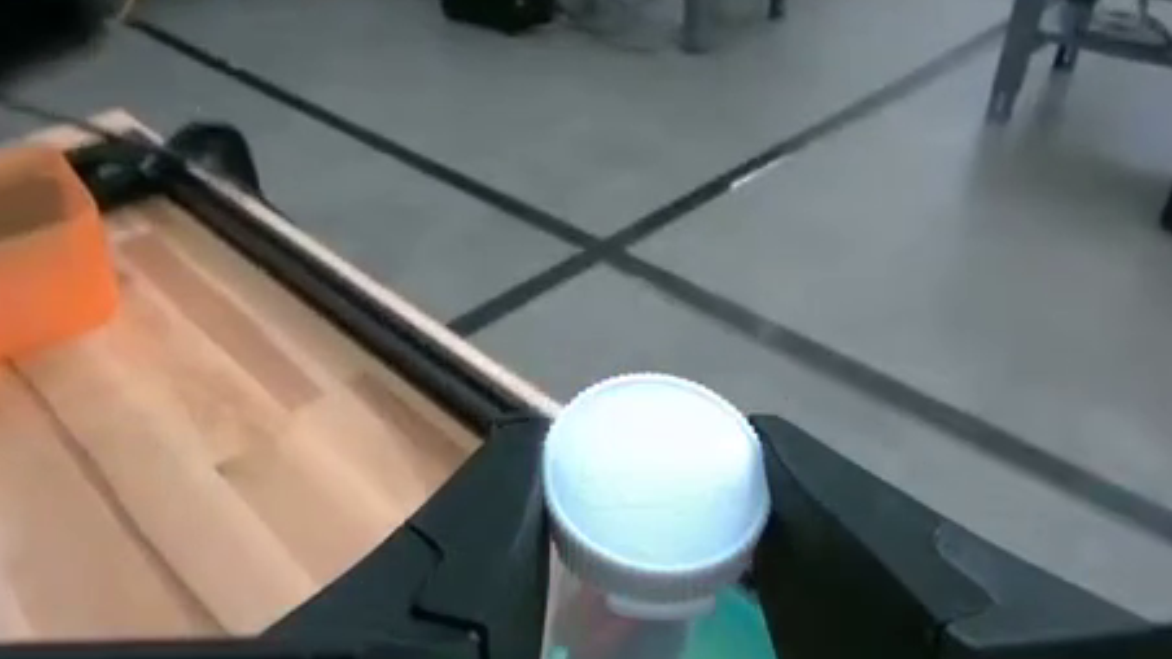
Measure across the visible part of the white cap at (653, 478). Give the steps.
Physical size ≈ 2.6 cm
Endpoints: (638, 373), (672, 599)
Size in the image = √((672 - 638)² + (599 - 373)²) = 229 px
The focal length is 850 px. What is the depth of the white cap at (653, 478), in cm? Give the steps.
Depth = focal length × physical size / size in the image = 850 × 2.6 / 229 = 9.7 cm
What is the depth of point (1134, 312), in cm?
182.0
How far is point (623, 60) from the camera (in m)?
3.130
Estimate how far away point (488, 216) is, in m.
2.227
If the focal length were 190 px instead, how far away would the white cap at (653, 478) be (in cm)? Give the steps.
Depth = focal length × physical size / size in the image = 190 × 2.6 / 229 = 2.2 cm
